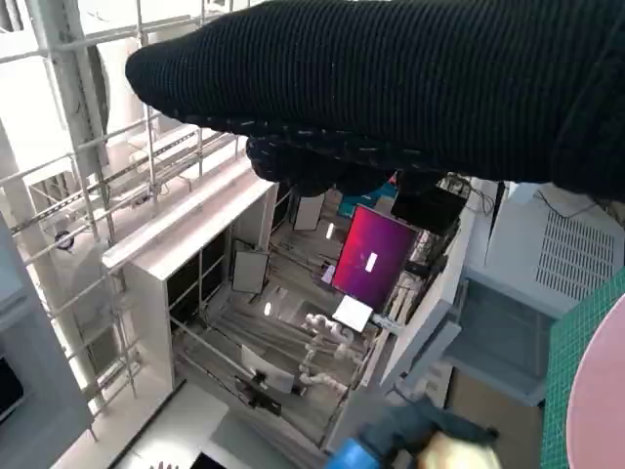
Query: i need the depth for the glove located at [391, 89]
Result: 6.5 centimeters
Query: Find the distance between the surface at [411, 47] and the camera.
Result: 6.3 centimeters
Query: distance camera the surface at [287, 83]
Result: 7.1 centimeters
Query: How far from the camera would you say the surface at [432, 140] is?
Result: 6.7 centimeters
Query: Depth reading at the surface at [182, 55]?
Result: 7.9 centimeters
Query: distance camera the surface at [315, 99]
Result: 7.0 centimeters
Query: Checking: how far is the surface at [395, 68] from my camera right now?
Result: 6.4 centimeters
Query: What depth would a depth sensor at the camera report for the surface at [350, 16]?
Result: 6.8 centimeters
